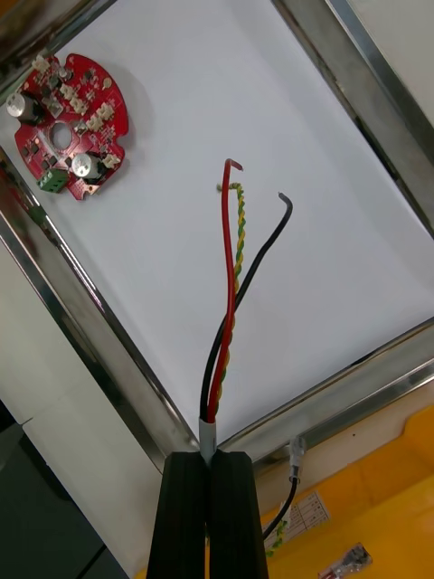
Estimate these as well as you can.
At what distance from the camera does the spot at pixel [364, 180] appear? 23.3cm
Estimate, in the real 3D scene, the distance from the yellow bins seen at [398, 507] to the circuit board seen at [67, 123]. 31.1cm
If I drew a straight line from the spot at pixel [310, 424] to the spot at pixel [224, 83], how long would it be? 23.1cm
